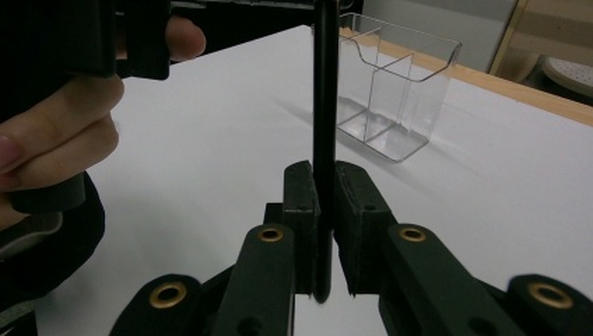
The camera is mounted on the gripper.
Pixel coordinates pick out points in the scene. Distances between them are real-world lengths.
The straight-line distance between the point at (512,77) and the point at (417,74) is 62.5 in.
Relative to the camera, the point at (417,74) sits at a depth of 11.5 in.
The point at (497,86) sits 17.4 in from the camera.
